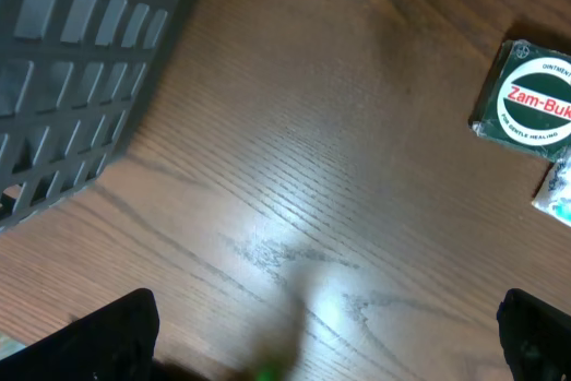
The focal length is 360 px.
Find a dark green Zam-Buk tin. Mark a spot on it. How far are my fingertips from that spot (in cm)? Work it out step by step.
Where the fingertips would meet: at (320, 310), depth: about 9.5 cm
Dark green Zam-Buk tin: at (544, 85), depth: about 22.6 cm
Forward = object depth - fingertip depth = 22.6 - 9.5 = 13.1 cm
Right of the fingertips: about 14.2 cm
Down from the fingertips: about -9.8 cm
Total distance = sqrt(forward^2 + right^2 + down^2) = sqrt(13.1^2 + 14.2^2 + (-9.8)^2) = 21.7 cm
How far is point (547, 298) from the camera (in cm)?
28.7
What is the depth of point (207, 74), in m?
0.278
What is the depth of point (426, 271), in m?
0.295
